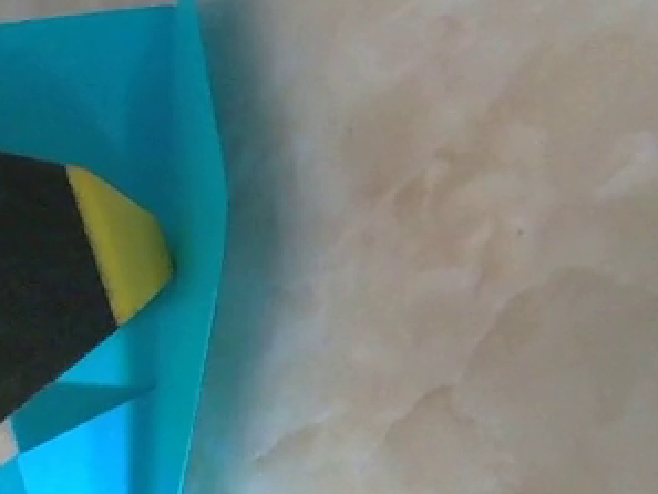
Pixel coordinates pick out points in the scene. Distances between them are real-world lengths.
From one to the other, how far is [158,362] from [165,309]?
0.041 ft

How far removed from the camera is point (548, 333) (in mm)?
143

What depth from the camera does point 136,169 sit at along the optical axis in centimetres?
21.0

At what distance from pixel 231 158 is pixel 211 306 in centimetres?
4.0

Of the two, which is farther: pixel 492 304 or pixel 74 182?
pixel 74 182

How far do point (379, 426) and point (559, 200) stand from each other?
0.184 ft

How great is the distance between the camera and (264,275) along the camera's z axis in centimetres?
19.9

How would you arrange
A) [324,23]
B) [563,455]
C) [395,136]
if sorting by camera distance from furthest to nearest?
[324,23], [395,136], [563,455]

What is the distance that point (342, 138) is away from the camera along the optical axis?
0.186 m

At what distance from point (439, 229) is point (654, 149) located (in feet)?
0.142

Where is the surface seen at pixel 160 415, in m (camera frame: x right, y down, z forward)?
(-0.039, 0.040, 0.204)

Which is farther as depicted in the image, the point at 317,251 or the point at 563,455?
the point at 317,251

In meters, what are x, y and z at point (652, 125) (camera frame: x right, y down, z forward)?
(0.050, -0.019, 0.134)

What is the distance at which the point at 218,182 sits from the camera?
0.643 ft

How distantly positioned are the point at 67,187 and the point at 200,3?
2.99 inches

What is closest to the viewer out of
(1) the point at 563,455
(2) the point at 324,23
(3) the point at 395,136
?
(1) the point at 563,455

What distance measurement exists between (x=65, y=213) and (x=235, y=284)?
1.78 inches

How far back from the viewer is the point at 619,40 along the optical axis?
0.141 m

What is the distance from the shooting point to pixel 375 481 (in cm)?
16.7

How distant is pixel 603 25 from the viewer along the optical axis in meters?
0.143

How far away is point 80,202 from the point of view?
18.1 centimetres

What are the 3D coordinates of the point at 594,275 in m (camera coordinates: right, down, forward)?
(0.043, 0.005, 0.138)
